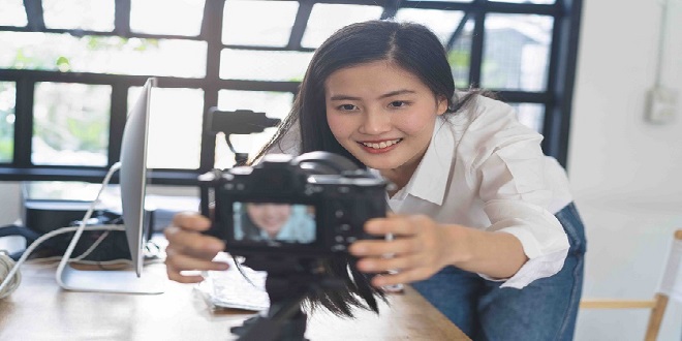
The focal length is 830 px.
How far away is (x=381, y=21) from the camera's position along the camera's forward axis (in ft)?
4.87

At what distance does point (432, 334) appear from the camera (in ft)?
4.02

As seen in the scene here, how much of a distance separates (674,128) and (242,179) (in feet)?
10.0

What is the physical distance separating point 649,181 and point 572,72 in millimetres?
565

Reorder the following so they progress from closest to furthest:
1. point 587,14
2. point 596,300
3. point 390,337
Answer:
point 390,337 → point 596,300 → point 587,14

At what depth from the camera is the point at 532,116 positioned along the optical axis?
3.74 meters

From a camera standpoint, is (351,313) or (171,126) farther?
(171,126)

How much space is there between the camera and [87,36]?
11.4ft

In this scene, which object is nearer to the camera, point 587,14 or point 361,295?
point 361,295

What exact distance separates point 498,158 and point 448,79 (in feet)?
0.62

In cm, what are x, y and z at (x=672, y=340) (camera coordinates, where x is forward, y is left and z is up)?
(344, -138, -71)

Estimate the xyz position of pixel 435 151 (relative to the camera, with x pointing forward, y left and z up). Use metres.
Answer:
(1.49, -0.17, 0.03)

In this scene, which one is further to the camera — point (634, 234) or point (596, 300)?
point (634, 234)

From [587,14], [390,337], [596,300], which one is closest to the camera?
[390,337]

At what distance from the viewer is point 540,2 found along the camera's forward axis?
11.9ft

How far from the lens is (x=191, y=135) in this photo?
3.62 m

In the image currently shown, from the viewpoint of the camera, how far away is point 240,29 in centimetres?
358

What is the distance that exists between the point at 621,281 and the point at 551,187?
6.59 ft

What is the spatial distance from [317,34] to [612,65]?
4.14ft

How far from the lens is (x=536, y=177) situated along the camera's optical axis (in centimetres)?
136

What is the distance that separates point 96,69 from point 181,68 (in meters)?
0.35

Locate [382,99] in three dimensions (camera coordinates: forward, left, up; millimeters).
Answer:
(1315, -67, 113)

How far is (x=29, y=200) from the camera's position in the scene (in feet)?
6.58
